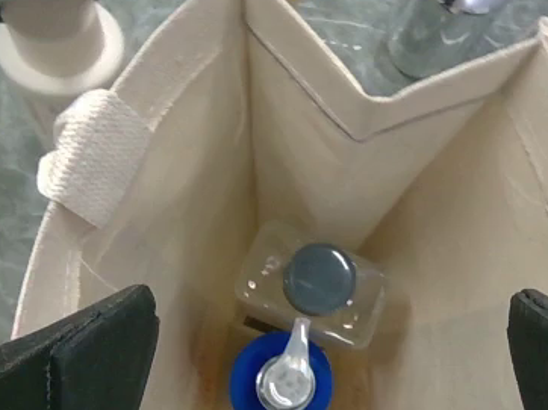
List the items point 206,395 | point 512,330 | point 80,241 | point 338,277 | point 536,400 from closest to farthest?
1. point 536,400
2. point 512,330
3. point 80,241
4. point 338,277
5. point 206,395

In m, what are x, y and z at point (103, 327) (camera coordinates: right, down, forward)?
(-0.033, 0.024, 0.119)

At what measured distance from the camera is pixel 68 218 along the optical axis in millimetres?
187

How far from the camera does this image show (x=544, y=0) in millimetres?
557

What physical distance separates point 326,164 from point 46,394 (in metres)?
0.171

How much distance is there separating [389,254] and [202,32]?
19.8 centimetres

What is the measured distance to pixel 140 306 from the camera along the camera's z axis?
0.459 feet

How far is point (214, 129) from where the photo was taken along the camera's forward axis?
0.249m

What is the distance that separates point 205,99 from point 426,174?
130 millimetres

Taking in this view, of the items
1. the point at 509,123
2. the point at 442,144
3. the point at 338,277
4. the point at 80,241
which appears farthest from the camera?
the point at 338,277

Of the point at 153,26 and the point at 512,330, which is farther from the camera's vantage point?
the point at 153,26

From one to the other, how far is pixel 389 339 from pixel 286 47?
0.702 ft

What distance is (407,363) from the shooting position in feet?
1.108

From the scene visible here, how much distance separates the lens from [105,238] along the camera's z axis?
20.8 cm

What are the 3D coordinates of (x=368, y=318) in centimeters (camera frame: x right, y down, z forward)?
(4.8, 5.7, 29.6)

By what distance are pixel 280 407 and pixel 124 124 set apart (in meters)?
0.153

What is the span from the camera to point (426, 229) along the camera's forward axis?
320 mm

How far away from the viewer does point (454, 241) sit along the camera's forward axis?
294mm

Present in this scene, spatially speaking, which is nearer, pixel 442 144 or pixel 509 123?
pixel 509 123

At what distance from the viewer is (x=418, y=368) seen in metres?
0.325

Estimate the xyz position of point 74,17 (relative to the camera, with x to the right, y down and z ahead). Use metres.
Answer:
(-0.100, -0.095, 0.322)

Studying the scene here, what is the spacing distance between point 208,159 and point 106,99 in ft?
0.251

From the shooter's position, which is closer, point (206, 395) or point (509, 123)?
point (509, 123)
